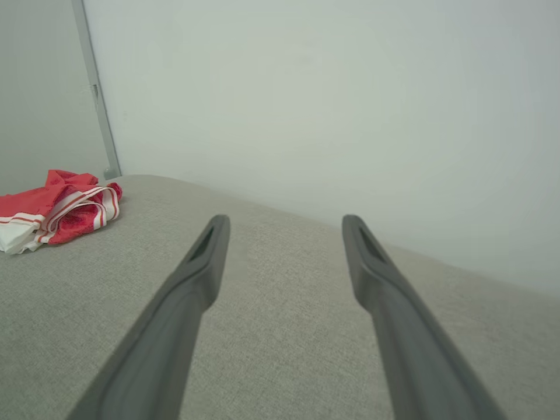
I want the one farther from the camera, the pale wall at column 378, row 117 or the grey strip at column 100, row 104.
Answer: the grey strip
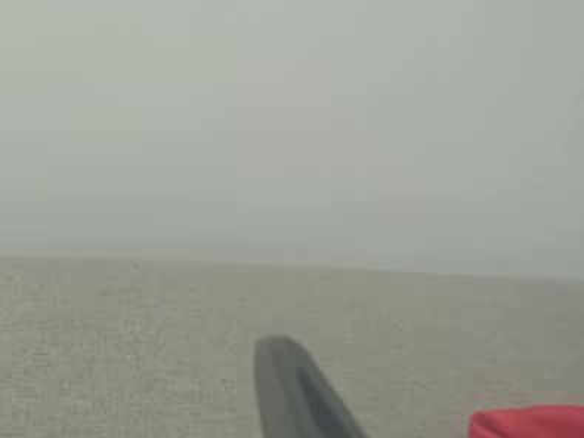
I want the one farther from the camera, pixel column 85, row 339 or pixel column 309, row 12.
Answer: pixel column 309, row 12
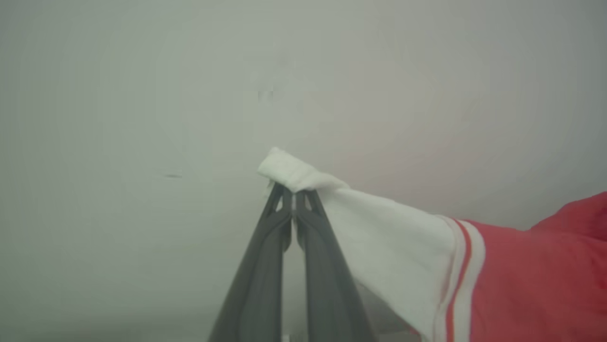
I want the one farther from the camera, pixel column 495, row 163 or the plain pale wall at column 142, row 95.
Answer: pixel column 495, row 163
